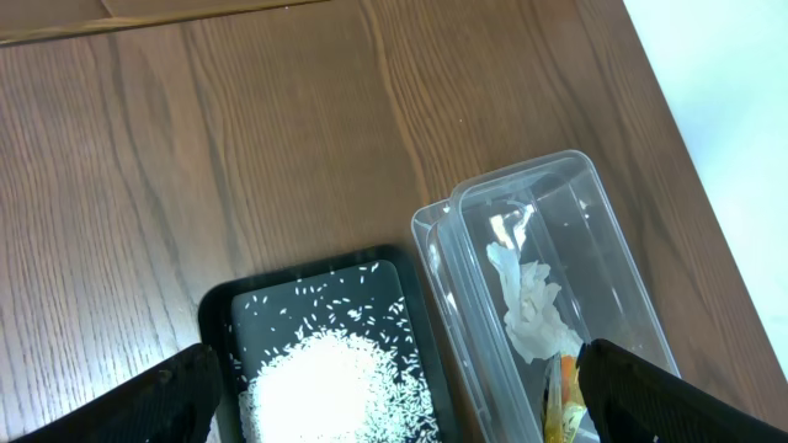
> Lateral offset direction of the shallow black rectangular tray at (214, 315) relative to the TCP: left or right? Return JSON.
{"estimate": "left"}
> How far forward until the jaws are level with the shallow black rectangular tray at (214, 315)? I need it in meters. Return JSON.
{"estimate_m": 0.214}
